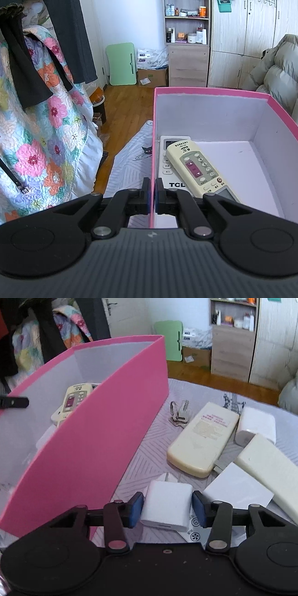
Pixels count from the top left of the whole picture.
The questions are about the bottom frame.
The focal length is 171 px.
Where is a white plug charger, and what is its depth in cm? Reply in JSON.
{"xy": [167, 506], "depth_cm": 12.5}
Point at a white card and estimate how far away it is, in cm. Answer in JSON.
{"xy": [238, 490], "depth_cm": 14.6}
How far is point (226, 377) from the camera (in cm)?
174.1
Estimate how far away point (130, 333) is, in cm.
155.0
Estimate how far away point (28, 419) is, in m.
0.217
